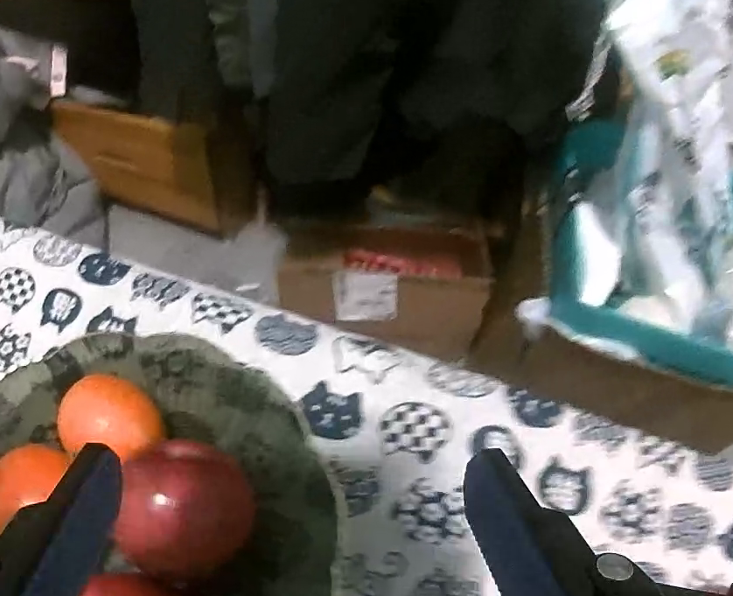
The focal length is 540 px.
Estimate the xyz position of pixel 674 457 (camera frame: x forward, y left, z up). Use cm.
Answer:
(29.6, -20.2, -9.8)

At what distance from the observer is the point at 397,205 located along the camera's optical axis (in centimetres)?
80.3

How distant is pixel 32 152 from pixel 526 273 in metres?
0.754

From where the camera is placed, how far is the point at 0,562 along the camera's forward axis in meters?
0.063

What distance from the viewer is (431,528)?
261 millimetres

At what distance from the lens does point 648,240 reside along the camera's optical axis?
445mm

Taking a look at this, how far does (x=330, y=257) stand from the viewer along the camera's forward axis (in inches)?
28.75

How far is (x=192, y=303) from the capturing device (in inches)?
13.53

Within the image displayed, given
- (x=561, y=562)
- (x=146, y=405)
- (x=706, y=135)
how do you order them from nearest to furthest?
(x=561, y=562), (x=146, y=405), (x=706, y=135)

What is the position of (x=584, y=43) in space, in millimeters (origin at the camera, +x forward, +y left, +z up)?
(410, -198, 221)

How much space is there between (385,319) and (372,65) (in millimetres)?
333

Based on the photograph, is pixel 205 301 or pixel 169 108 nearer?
pixel 205 301

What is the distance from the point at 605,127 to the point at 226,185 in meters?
0.547

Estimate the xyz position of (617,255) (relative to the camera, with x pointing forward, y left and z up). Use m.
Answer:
(0.486, -0.247, 0.042)

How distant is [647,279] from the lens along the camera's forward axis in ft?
1.519

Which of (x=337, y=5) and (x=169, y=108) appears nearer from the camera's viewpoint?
(x=337, y=5)

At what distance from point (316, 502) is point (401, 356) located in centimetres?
10.5

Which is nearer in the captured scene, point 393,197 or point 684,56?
point 684,56

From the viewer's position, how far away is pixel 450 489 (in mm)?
275

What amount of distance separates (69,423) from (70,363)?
0.267 feet

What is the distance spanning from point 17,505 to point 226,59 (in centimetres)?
44.9

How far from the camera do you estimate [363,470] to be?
0.288 meters

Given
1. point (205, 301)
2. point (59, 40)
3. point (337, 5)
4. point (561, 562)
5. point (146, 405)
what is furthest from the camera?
point (59, 40)
